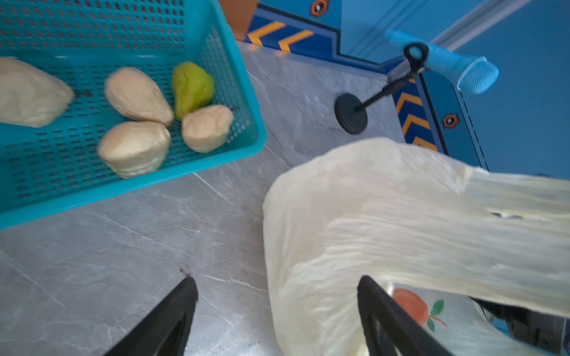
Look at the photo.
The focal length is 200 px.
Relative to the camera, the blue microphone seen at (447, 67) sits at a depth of 14 inches.
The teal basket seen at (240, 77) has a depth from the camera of 12 inches.
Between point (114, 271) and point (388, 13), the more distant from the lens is point (388, 13).
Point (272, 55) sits 19 inches from the camera.
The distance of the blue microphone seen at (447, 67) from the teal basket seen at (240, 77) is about 15 inches.
